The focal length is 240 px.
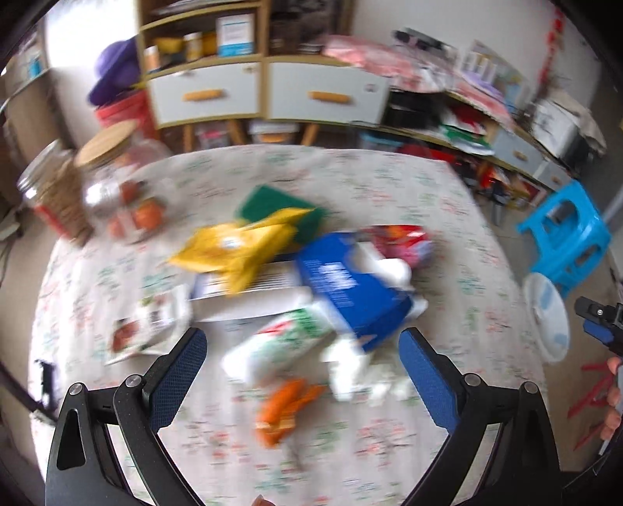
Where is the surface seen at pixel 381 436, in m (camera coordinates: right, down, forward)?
(0.072, 0.164, 0.173)

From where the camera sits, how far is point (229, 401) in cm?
17.9

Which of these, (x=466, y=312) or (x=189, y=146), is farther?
(x=189, y=146)

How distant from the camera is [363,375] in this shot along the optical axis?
0.171 m

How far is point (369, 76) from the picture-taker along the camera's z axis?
55.2 cm

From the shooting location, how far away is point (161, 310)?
213 millimetres

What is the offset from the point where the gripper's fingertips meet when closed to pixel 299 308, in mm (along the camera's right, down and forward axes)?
(-4, 5, 71)

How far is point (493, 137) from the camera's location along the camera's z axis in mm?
699

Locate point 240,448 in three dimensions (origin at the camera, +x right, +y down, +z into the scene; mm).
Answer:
(-56, 163, 156)

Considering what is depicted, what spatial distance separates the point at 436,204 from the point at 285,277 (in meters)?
0.291

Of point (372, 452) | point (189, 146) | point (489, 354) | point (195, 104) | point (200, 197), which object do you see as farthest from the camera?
point (189, 146)

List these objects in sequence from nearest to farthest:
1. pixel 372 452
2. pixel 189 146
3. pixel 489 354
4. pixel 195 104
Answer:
pixel 372 452 < pixel 489 354 < pixel 195 104 < pixel 189 146

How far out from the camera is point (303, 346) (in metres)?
0.188

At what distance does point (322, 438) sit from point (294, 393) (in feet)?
0.184

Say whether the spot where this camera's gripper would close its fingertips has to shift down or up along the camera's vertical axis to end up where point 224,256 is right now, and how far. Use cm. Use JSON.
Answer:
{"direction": "up", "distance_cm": 4.0}

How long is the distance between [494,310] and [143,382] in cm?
37.3

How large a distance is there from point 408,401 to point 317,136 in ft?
2.906

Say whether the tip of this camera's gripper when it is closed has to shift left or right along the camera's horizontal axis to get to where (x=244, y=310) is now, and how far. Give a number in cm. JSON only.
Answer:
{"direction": "left", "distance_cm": 5.1}

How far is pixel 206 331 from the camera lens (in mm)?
210

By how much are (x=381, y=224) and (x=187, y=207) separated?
0.259 metres

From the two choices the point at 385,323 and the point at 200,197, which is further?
the point at 200,197

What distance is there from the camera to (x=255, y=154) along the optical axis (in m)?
0.352

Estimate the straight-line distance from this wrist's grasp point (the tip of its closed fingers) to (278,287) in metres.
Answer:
0.067

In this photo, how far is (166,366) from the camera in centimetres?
7.3

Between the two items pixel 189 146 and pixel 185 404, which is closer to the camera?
pixel 185 404

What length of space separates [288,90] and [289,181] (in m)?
0.495

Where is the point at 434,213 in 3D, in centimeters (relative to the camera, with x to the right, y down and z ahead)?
(20.3, -7.5, 33.0)
